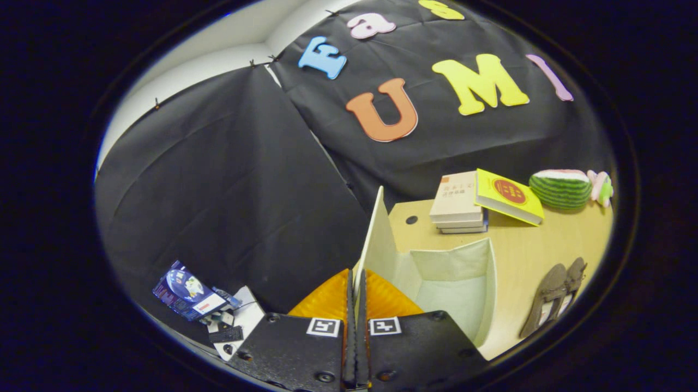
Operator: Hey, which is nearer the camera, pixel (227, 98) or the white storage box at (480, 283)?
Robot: the white storage box at (480, 283)
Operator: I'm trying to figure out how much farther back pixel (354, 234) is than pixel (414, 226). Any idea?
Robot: ~34.5cm
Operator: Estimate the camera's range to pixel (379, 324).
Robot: ~6.3cm
